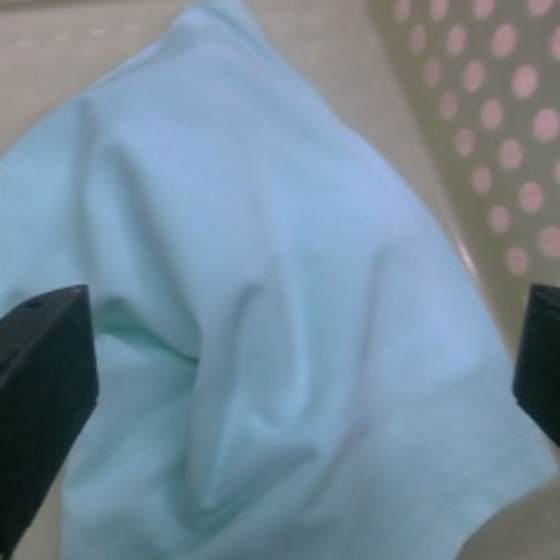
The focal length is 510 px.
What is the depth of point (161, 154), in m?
0.137
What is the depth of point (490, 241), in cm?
17.4
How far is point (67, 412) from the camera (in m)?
0.084
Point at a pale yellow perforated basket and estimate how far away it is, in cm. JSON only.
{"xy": [509, 92], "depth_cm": 15.5}
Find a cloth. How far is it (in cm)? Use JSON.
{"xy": [307, 431], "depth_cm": 11.5}
